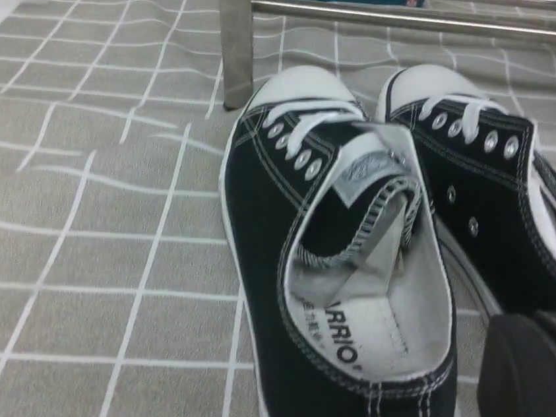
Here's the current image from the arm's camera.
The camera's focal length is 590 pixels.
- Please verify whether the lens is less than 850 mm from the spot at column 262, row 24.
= Yes
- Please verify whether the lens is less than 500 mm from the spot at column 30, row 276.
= Yes
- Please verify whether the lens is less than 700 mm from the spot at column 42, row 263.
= Yes
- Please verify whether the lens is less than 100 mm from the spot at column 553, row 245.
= No
